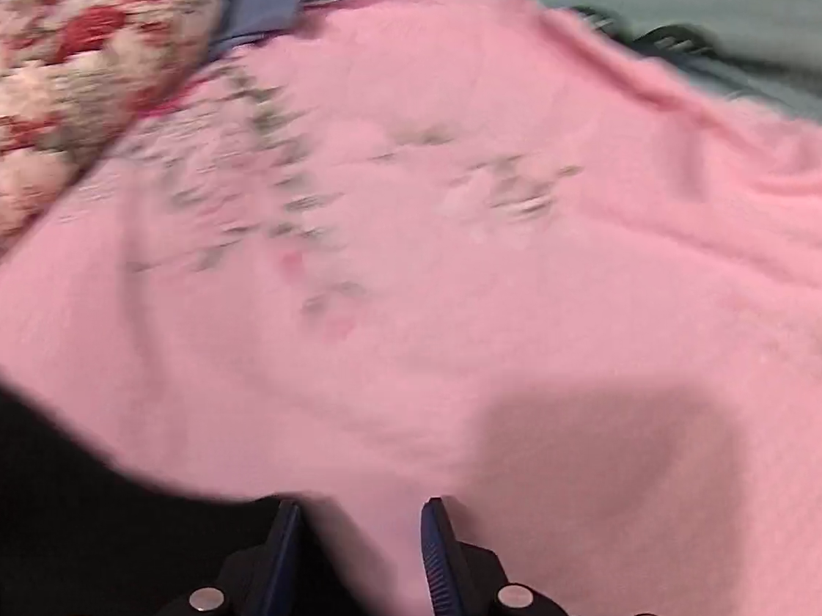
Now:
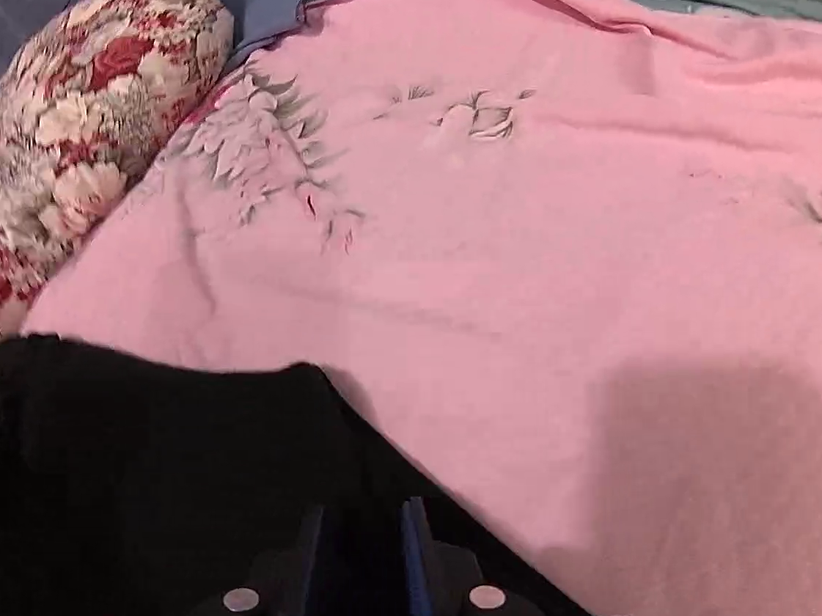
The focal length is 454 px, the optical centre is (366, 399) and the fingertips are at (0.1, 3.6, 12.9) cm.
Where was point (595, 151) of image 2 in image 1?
[637, 258]
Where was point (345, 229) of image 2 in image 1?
[335, 306]
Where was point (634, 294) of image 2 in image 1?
[660, 441]
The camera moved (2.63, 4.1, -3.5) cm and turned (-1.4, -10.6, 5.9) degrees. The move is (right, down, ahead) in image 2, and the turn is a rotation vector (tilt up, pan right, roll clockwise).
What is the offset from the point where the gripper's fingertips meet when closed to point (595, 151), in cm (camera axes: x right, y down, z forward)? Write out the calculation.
In image 1: (637, 258)
Lens distortion: large, but it has little effect on this depth
With the camera's turn undone = (637, 258) rotated by (1.4, 10.6, -5.9) degrees = (750, 189)
Disparity in x = 750 - 595 = 155 px
Pixels from centre = 750 - 366 = 384 px
Depth = (focal length * move right - pixels from centre * move ahead) / disparity = (454 * 2.63 - 384 * (-3.5)) / 155 = (1194.02 - (-1344)) / 155 = 2538.02 / 155 = 16.4 cm
Right of the camera ~ 10.4 cm
Down from the camera ~ -11.3 cm
From the fingertips = (right, down, depth) - fingertips = (10.4, -11.3, 16.4) - (0.1, 3.6, 12.9) = (10.3, -14.9, 3.5) cm
If I closed now, would that point be between the fingertips? no
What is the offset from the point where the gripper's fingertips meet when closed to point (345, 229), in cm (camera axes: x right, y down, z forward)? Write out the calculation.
In image 1: (335, 306)
Lens distortion: small
With the camera's turn undone = (335, 306) rotated by (1.4, 10.6, -5.9) degrees = (409, 293)
Disparity in x = 409 - 345 = 64 px
Pixels from centre = 409 - 366 = 43 px
Depth = (focal length * move right - pixels from centre * move ahead) / disparity = (454 * 2.63 - 43 * (-3.5)) / 64 = (1194.02 - (-150.5)) / 64 = 1344.52 / 64 = 21.0 cm
Right of the camera ~ -1.0 cm
Down from the camera ~ -8.2 cm
From the fingertips = (right, down, depth) - fingertips = (-1.0, -8.2, 21.0) - (0.1, 3.6, 12.9) = (-1.1, -11.8, 8.1) cm
If I closed now, would that point be between the fingertips? no
